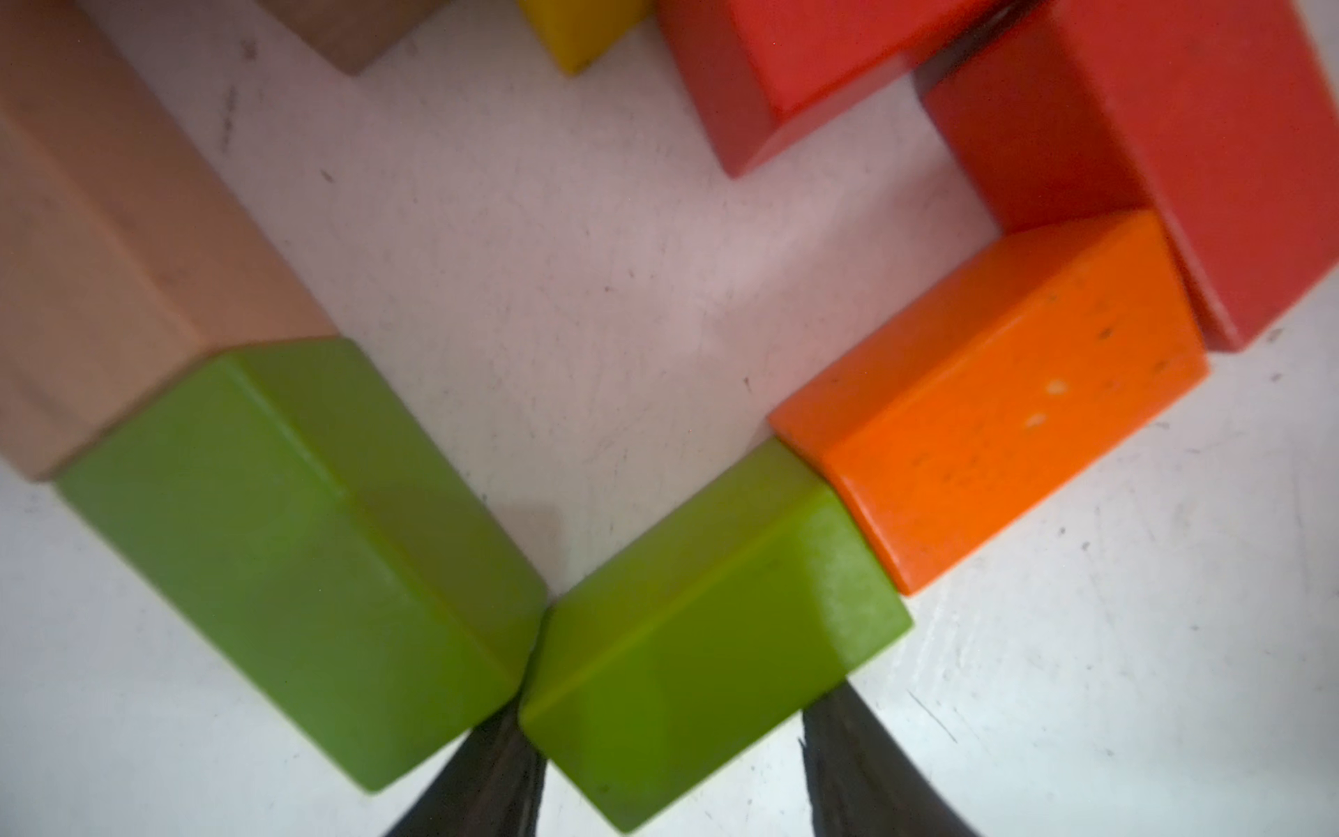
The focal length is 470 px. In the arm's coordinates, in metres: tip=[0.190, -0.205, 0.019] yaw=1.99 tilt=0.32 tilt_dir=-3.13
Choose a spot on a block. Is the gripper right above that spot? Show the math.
Block: at (276, 495)
Where the gripper would land: (671, 676)
Offset right in the picture ~ -0.057 m
Offset up in the picture ~ 0.045 m
Picture right, in the arm's axes = (cos(yaw), sin(yaw)) = (cos(1.99), sin(1.99)) = (-0.407, 0.913)
Picture up, in the arm's axes = (-sin(yaw), cos(yaw)) = (-0.913, -0.407)
Move = offset right * picture right + offset up * picture up = -0.057 * (-0.407, 0.913) + 0.045 * (-0.913, -0.407) = (-0.018, -0.070) m
Target = tip + move = (0.190, -0.205) + (-0.018, -0.070) = (0.172, -0.275) m
Distance to move = sqrt((-0.018)**2 + (-0.070)**2) = 0.072 m
Lined up (within 0.02 m)? 0.072 >= 0.02, so no
